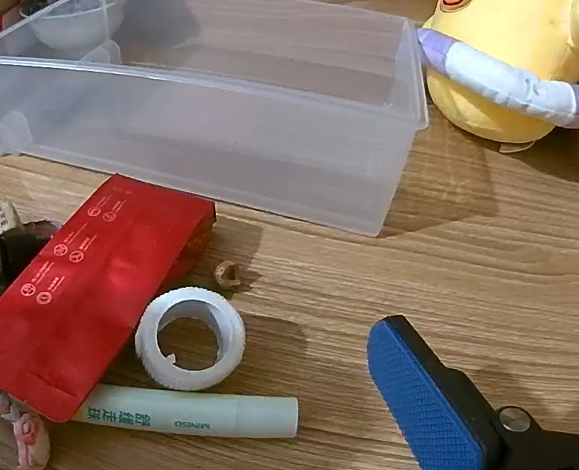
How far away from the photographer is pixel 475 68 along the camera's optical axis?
25.1cm

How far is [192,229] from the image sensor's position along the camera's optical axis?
20.0cm

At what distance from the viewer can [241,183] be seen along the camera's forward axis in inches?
9.48

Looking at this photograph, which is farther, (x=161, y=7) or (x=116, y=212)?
(x=161, y=7)

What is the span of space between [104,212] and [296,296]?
96 millimetres

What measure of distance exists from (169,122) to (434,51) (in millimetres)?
174

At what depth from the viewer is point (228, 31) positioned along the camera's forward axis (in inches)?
13.12

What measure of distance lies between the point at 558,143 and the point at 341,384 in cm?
30.5

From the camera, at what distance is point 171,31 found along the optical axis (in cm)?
34.2

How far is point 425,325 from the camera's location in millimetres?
208

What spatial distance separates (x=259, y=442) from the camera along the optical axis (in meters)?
0.16

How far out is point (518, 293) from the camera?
22.8cm

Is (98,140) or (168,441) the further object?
(98,140)

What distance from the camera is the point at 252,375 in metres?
0.18

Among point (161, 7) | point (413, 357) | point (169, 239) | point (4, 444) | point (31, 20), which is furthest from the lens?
point (161, 7)

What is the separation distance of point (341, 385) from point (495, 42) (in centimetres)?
21.9

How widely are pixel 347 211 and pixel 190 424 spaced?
0.435ft

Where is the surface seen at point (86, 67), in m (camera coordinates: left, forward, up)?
(0.099, 0.204, 0.084)

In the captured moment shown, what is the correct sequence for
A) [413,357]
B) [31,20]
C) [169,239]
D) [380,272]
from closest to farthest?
[413,357] → [169,239] → [380,272] → [31,20]

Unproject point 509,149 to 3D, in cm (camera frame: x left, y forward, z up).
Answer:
(-17.1, 32.1, 5.9)

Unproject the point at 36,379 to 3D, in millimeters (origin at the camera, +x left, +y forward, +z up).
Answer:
(83, 136, -52)

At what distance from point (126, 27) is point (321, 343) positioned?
0.30m

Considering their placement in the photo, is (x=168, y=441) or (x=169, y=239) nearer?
(x=168, y=441)
